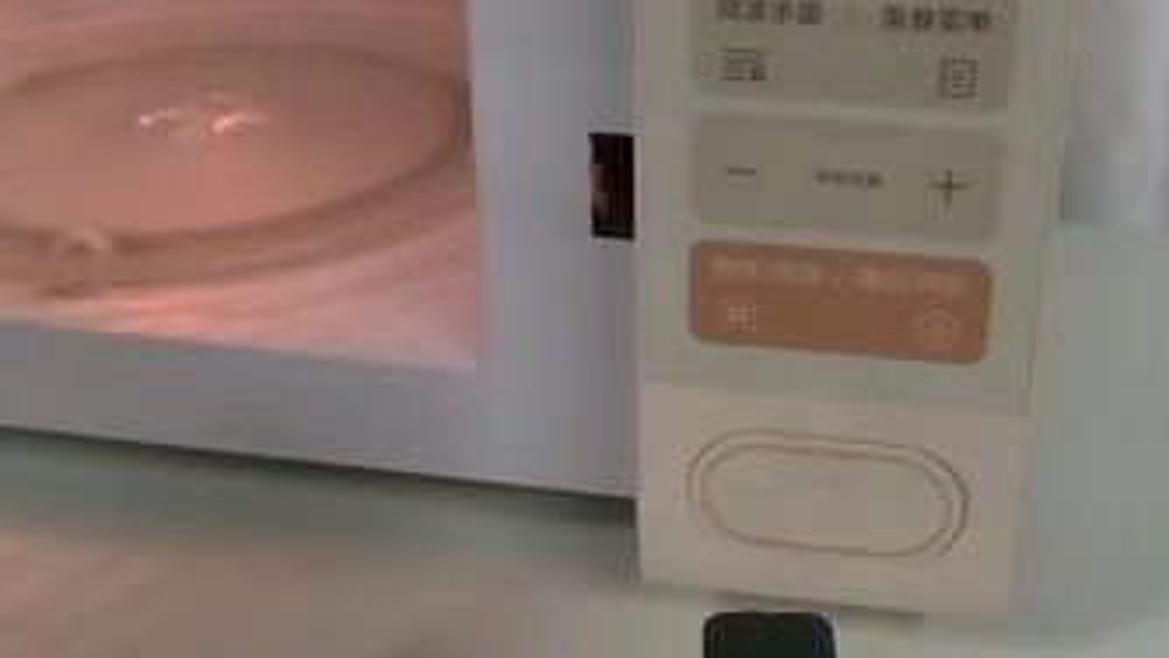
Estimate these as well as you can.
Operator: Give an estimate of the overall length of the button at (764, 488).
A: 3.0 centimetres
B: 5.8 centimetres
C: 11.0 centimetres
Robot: B: 5.8 centimetres
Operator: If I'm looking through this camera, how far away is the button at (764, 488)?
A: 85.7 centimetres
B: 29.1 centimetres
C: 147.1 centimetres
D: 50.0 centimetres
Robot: B: 29.1 centimetres
